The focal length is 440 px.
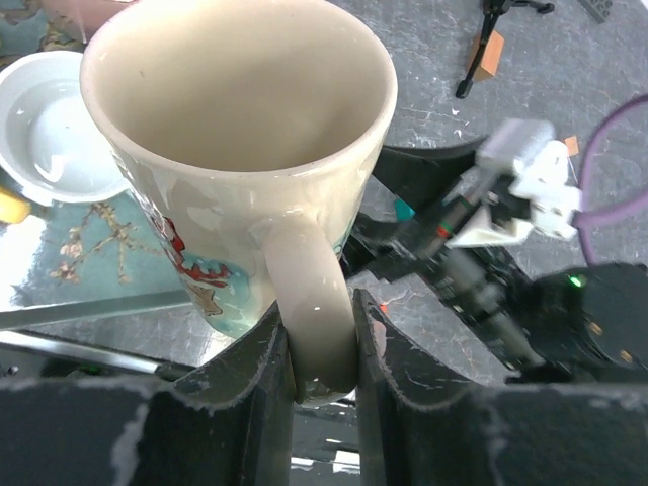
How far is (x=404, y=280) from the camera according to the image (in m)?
0.490

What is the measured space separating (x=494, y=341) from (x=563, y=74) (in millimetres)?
485

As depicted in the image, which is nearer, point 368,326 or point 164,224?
point 368,326

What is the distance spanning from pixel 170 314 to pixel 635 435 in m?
0.381

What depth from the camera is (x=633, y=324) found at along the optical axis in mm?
226

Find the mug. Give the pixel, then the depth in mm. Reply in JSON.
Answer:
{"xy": [197, 228], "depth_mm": 127}

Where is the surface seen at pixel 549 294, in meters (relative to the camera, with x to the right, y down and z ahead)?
(0.130, 0.030, 0.249)

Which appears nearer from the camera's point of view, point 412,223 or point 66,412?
point 66,412

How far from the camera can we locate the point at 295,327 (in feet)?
0.363

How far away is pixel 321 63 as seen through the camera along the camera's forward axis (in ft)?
0.530

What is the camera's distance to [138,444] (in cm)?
3.6

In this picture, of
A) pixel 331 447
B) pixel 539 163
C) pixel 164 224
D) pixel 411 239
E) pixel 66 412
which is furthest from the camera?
pixel 331 447

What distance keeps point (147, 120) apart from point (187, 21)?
3.6cm

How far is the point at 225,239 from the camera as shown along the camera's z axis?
130 mm

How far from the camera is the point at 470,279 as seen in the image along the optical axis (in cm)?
28.7

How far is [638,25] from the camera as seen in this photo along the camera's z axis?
689 mm

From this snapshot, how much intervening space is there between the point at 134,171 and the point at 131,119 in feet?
0.125

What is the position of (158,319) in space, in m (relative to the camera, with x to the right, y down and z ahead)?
(-0.140, 0.065, 0.372)
